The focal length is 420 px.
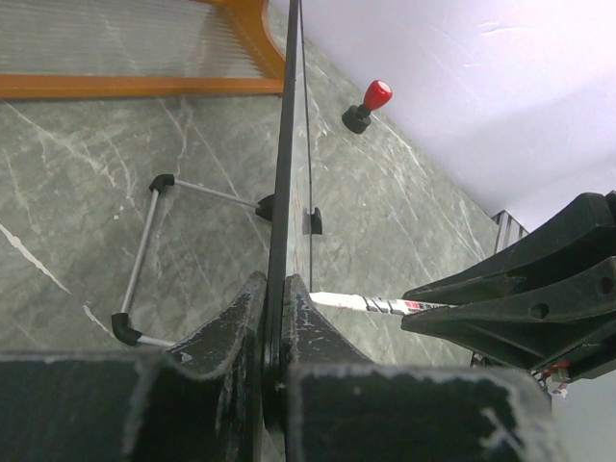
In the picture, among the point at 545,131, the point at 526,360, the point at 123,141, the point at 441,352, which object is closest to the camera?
the point at 526,360

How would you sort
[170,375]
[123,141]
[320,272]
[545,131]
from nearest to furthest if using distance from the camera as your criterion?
[170,375]
[123,141]
[320,272]
[545,131]

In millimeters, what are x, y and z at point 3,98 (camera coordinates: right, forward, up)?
(-248, 327, 108)

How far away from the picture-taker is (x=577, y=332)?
8.21 inches

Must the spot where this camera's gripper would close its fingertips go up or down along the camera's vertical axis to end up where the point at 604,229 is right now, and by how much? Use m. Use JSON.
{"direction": "up", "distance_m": 0.019}

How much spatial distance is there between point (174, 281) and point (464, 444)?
31.8 cm

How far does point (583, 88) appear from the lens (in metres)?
0.634

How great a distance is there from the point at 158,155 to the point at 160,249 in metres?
0.104

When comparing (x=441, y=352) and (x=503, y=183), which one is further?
(x=503, y=183)

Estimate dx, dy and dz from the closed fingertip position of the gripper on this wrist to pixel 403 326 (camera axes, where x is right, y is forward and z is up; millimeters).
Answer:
(70, 111, -41)

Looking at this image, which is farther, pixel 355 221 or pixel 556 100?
pixel 556 100

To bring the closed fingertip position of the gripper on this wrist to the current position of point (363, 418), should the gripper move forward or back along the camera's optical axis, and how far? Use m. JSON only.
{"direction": "back", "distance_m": 0.117}

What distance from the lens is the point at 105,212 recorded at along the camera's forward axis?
324 mm

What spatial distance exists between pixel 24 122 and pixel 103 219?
0.106m

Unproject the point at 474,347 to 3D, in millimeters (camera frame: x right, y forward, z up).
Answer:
(102, 256, -72)

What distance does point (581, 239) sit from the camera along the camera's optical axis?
203 mm

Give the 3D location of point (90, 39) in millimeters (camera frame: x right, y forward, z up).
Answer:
(-226, 422, 199)

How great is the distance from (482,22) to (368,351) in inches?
21.61

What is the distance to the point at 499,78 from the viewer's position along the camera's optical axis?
677 mm

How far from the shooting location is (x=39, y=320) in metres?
0.257

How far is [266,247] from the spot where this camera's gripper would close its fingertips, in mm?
254

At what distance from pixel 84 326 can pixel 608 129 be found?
750 millimetres

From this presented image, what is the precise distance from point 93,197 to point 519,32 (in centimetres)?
64.2

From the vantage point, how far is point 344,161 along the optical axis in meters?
0.569

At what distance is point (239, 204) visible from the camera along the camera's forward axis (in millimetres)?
412

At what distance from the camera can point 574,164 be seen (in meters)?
0.692

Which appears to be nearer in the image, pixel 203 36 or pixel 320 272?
pixel 320 272
